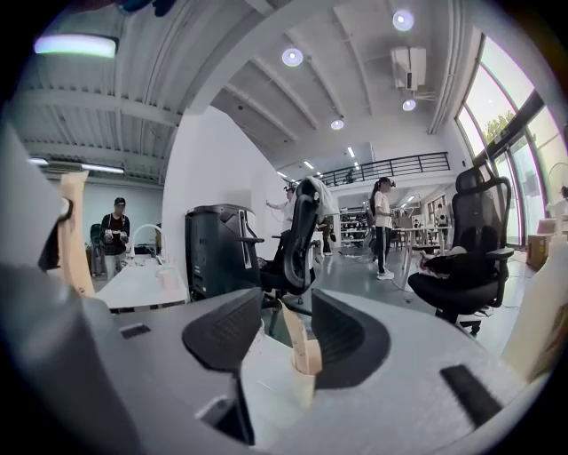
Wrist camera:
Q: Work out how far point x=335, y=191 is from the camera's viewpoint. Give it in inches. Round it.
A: The depth is 211 in.
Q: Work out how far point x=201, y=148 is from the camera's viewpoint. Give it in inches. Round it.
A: The depth is 81 in.
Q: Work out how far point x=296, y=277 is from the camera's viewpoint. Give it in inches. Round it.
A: The depth is 34 in.
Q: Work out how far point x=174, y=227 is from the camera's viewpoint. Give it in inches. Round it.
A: The depth is 45 in.
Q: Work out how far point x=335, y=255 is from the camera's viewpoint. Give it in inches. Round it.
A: The depth is 154 in.
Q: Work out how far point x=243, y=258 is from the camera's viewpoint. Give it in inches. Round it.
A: The depth is 51 in.
